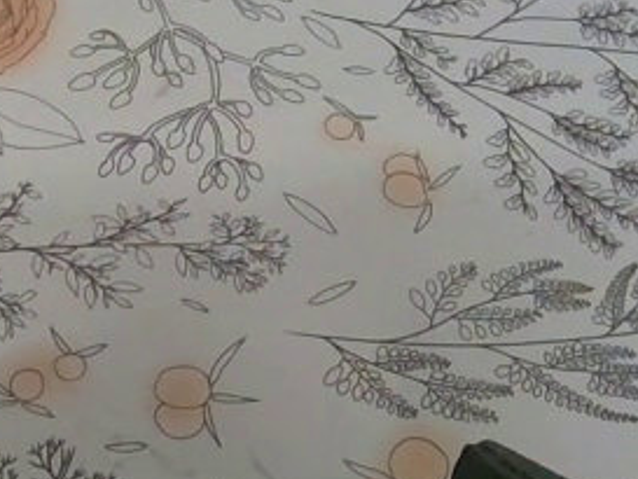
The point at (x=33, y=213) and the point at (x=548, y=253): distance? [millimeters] ~109 mm
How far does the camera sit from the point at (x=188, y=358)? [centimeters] 18.0 cm, roughly.
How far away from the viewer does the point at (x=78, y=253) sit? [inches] The camera is 7.3 in from the point at (x=78, y=253).
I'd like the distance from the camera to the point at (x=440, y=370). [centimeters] The point at (x=440, y=370) sits about 18.9 cm away.
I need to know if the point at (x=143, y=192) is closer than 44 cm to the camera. Yes.
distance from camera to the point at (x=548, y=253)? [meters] I'd estimate 0.205 m.
